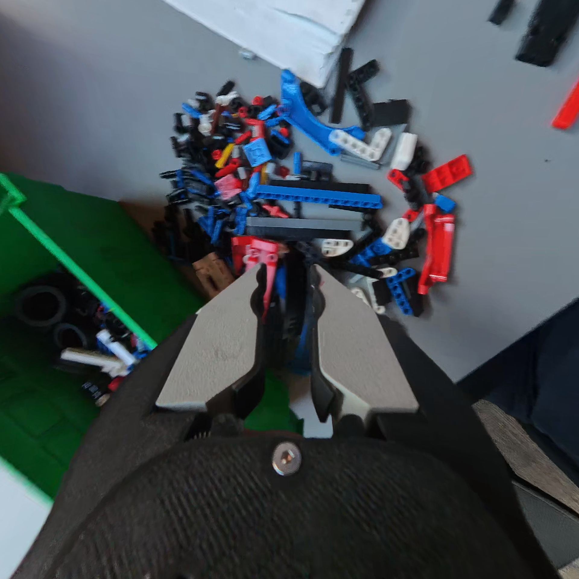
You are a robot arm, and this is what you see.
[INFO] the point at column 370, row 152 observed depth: 0.19 m
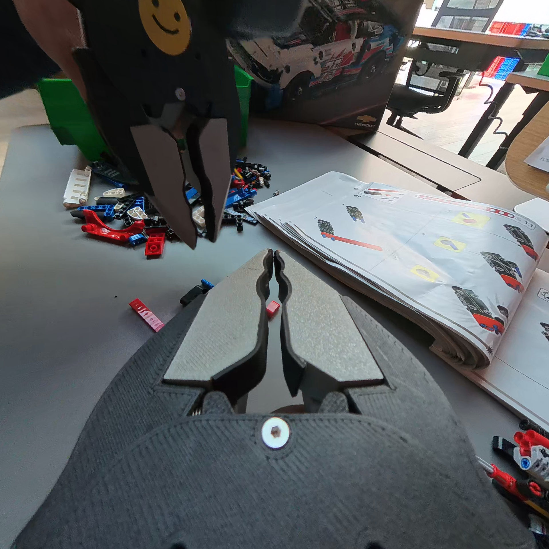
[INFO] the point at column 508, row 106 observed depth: 3.05 m
